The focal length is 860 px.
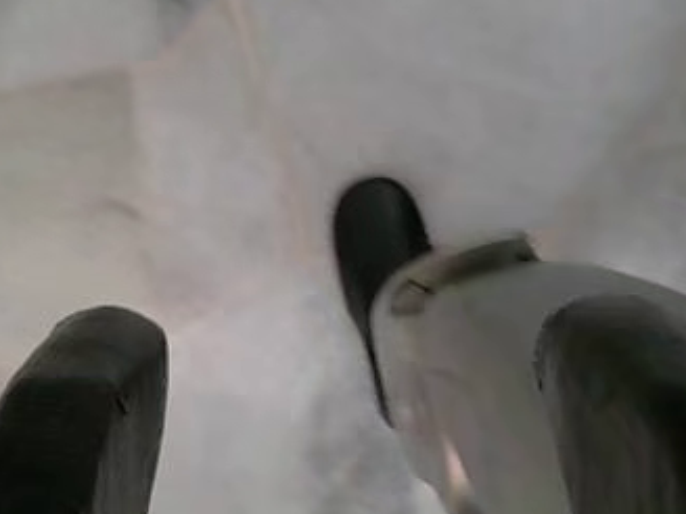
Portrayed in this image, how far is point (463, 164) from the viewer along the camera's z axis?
24.96 inches

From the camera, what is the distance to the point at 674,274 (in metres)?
0.65

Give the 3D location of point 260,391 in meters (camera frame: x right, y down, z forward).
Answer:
(-0.065, 0.106, 0.658)

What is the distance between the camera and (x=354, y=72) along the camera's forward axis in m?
0.62

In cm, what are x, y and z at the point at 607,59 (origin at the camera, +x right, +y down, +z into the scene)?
(19.0, -14.2, 62.5)

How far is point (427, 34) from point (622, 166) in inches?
6.80

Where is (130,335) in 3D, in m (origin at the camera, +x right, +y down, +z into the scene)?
(-0.023, 0.008, 0.090)

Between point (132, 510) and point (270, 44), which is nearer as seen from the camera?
point (132, 510)

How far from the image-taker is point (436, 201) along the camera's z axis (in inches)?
25.09

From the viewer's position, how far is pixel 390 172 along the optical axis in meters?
0.63

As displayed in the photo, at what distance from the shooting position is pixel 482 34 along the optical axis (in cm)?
62.3

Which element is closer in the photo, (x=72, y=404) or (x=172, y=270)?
(x=72, y=404)

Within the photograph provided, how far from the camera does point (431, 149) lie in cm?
63.3

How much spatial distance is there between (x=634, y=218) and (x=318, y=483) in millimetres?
316

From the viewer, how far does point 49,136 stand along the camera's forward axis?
0.63m

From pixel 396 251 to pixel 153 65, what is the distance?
22.6cm

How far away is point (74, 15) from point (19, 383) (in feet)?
1.98

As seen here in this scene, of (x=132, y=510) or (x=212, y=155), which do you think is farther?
(x=212, y=155)

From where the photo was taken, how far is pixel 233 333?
652 millimetres

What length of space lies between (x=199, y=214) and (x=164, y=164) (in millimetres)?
46

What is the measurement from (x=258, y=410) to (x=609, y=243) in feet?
0.97
